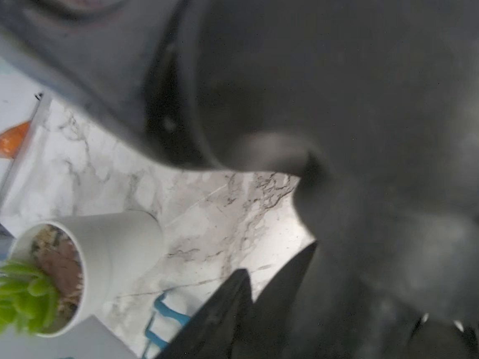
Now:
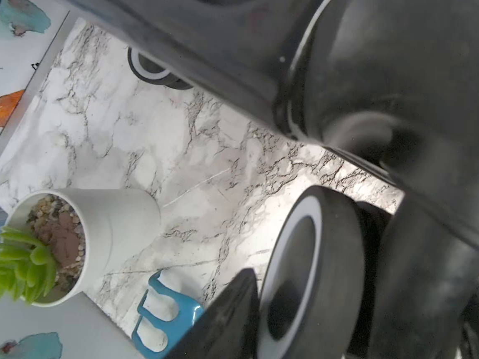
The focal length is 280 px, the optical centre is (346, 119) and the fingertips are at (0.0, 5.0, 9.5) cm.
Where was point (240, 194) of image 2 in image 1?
[238, 209]
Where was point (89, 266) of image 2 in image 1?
[88, 293]
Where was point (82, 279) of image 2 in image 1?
[83, 307]
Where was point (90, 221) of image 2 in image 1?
[87, 249]
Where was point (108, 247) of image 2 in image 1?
[108, 272]
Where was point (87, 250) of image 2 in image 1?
[85, 278]
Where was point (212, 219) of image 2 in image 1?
[213, 237]
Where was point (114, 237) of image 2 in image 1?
[113, 263]
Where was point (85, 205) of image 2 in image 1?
[82, 233]
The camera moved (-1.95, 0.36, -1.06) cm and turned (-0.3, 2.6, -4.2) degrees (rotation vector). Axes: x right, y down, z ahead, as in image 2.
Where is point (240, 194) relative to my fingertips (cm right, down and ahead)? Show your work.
Match in image 1: (238, 209)
Lens distortion: small
Without the rotation = (238, 209) rotated by (0.3, -2.6, 4.2) degrees = (217, 200)
Disparity in x = 217 - 240 = -23 px
Pixels from centre = 217 - 346 = -129 px
Depth = (focal length * move right - pixels from centre * move ahead) / disparity = (280 * (-1.95) - (-129) * (-1.06)) / (-23) = (-546 - 136.74) / (-23) = -682.74 / (-23) = 29.7 cm
Right of the camera ~ -11.3 cm
Down from the camera ~ 7.4 cm
From the fingertips = (right, down, depth) - fingertips = (-11.3, 7.4, 29.7) - (0.0, 5.0, 9.5) = (-11.3, 2.4, 20.2) cm
Would the fingertips close on that exact spot? no
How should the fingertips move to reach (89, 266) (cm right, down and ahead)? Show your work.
Match in image 1: (88, 293)
Lens distortion: small
Without the rotation = (88, 293) rotated by (0.3, -2.6, 4.2) degrees = (52, 278)
Disparity in x = 52 - 89 = -37 px
Pixels from centre = 52 - 346 = -294 px
Depth = (focal length * move right - pixels from centre * move ahead) / disparity = (280 * (-1.95) - (-294) * (-1.06)) / (-37) = (-546 - 311.64) / (-37) = -857.64 / (-37) = 23.2 cm
Right of the camera ~ -21.5 cm
Down from the camera ~ 11.4 cm
From the fingertips = (right, down, depth) - fingertips = (-21.5, 11.4, 23.2) - (0.0, 5.0, 9.5) = (-21.5, 6.4, 13.7) cm
Would the fingertips close on that exact spot? no
